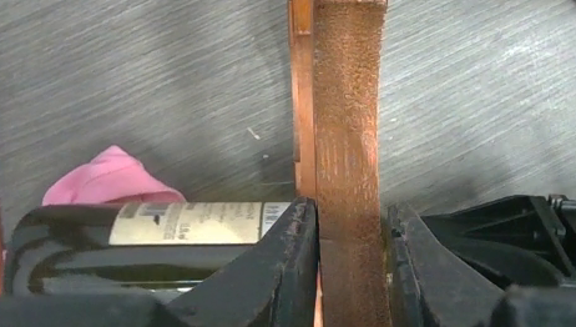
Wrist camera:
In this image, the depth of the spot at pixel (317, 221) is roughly five inches.
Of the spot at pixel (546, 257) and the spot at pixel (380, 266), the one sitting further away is the spot at pixel (546, 257).
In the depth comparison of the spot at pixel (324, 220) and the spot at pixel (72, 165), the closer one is the spot at pixel (324, 220).
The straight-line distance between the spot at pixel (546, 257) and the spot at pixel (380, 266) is eight inches.
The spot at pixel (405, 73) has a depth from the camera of fourteen inches.
